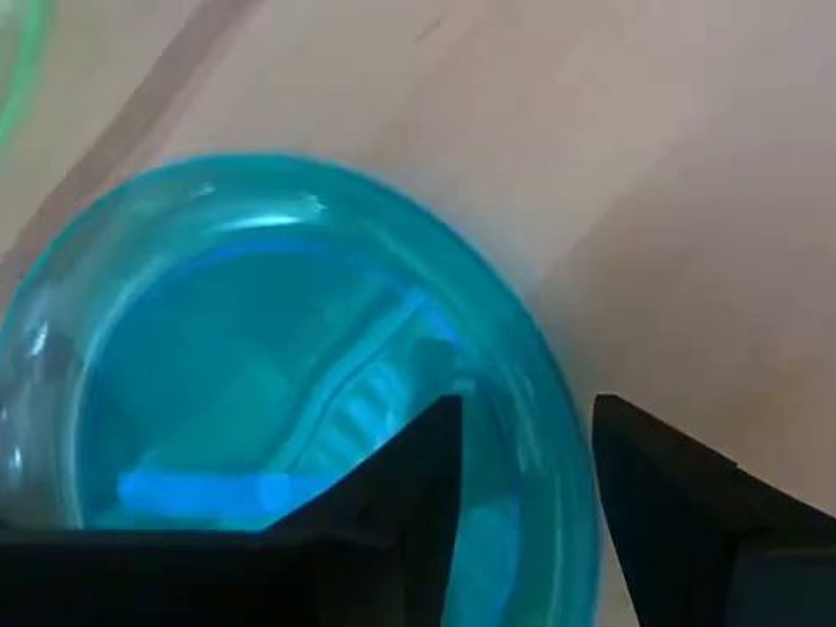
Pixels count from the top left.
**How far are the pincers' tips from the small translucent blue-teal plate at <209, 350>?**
Approx. 8.2cm.

